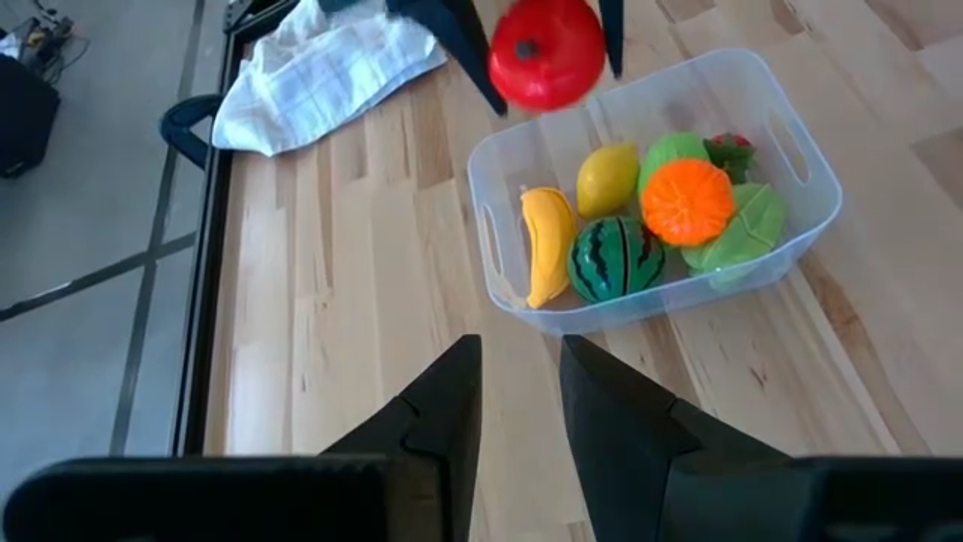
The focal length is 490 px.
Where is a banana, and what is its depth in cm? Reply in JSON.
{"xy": [546, 241], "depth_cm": 34.0}
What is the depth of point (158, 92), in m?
2.616
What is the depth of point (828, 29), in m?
0.383
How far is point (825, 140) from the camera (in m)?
0.346
